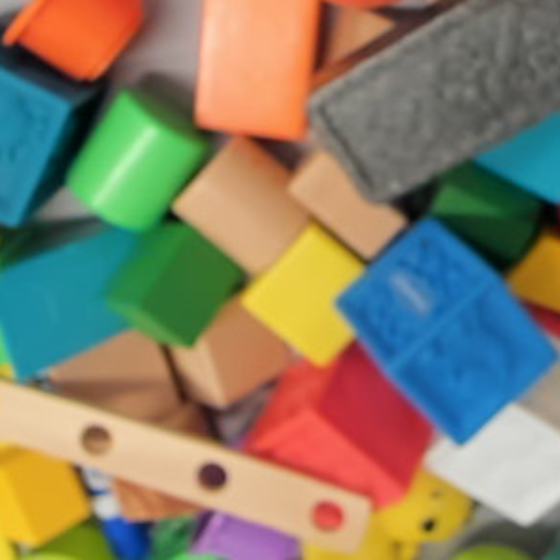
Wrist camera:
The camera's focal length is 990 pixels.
<question>To slide the blue block at (440, 322) horizontally in the image until it touches the red block at (334, 423), which way does the blue block at (440, 322) move, right or left?
1) left 2) right</question>
<answer>1</answer>
<question>To back away from the blue block at (440, 322), should the gripper move toward the left or right side of the image?
1) right 2) left</question>
<answer>2</answer>
